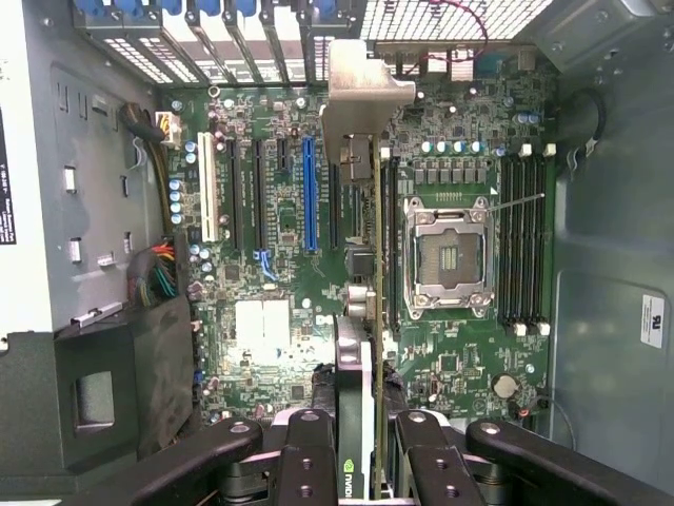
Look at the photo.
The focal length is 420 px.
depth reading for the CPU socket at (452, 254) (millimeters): 350
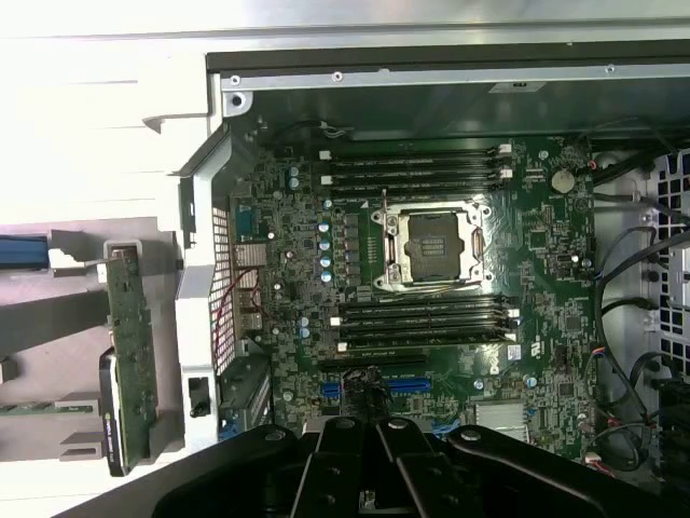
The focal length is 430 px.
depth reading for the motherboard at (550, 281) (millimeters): 366
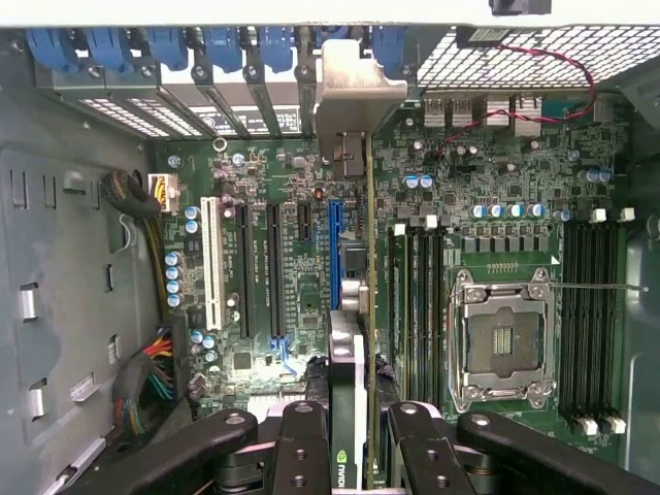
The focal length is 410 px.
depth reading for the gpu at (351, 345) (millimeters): 139
